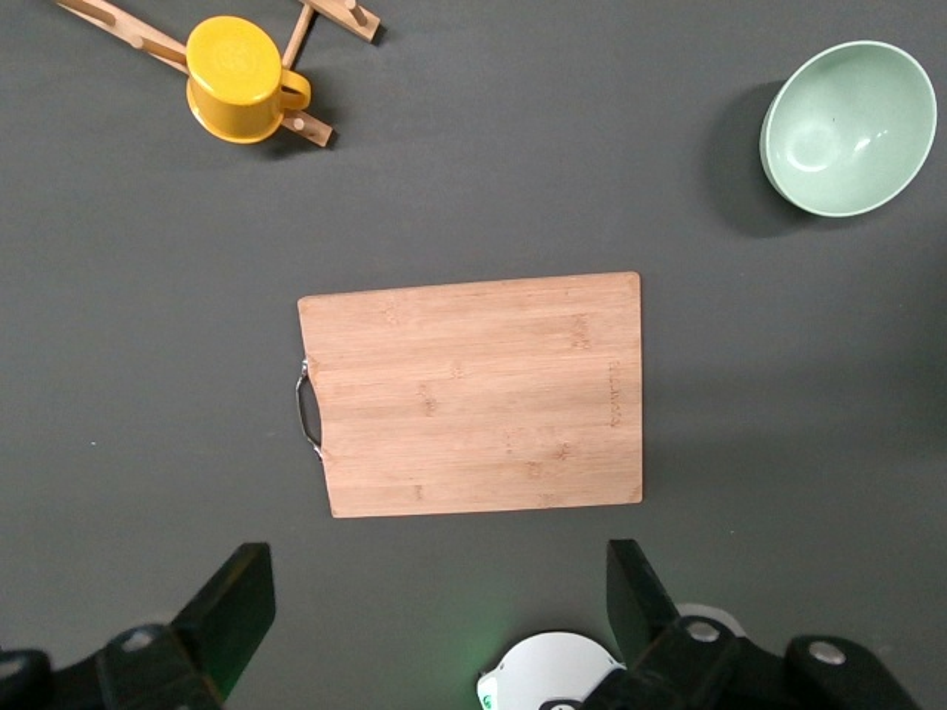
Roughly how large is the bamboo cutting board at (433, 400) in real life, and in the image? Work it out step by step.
Real span ≈ 32.6 cm
Opposite edges: (319, 408), (642, 387)
Span in pixels = √((642 - 319)² + (408 - 387)²) = 324 px
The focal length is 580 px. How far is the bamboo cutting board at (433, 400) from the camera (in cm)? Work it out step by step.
Distance = focal length · real span / span in pixels = 580 · 32.6 / 324 = 58.4 cm
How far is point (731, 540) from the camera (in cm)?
61.3
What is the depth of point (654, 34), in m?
0.499
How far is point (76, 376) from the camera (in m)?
0.599
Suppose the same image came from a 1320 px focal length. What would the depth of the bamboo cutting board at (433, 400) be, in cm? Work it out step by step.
Distance = focal length · real span / span in pixels = 1320 · 32.6 / 324 = 132.8 cm
